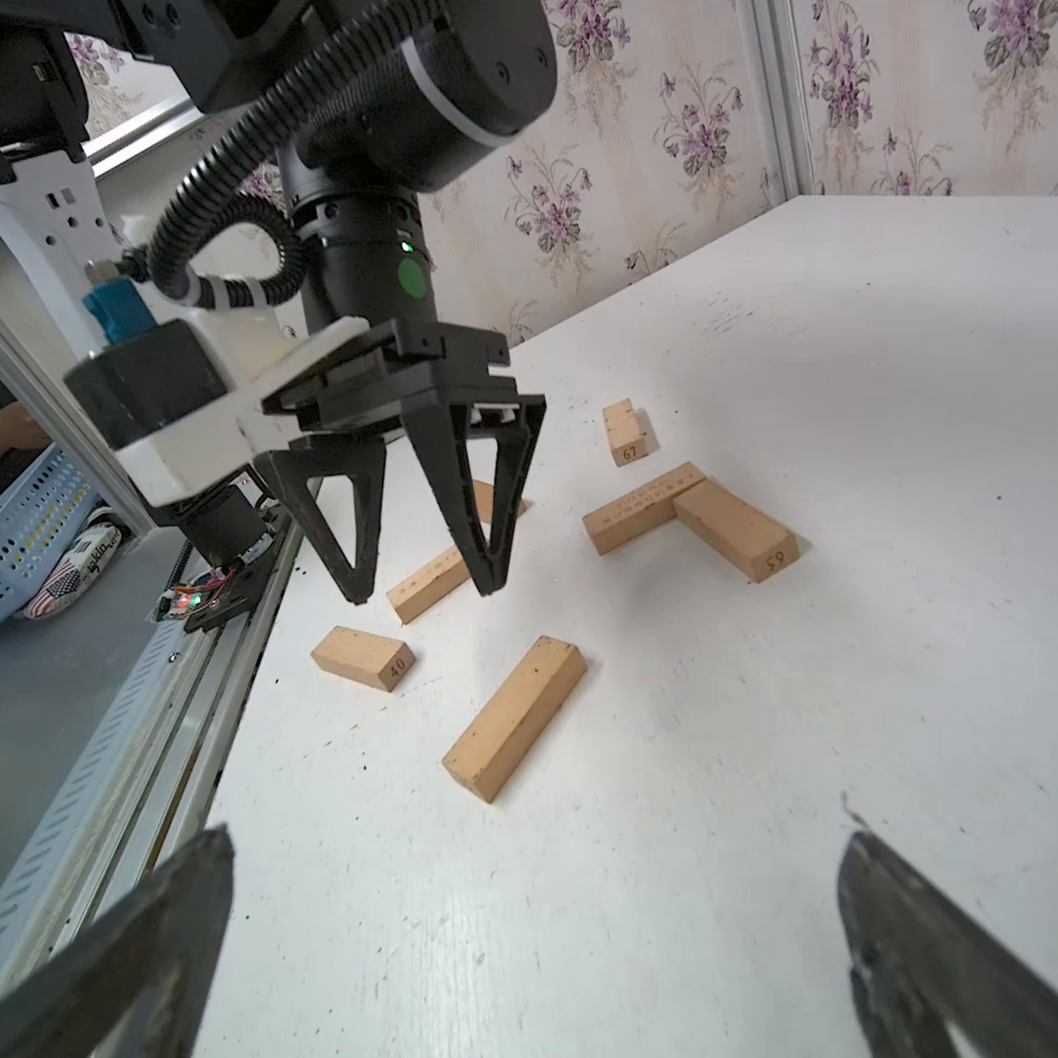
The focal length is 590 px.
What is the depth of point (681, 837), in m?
0.21
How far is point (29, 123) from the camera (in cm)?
36.7
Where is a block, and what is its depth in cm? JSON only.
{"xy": [506, 729], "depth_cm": 26.6}
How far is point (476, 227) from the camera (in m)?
0.77
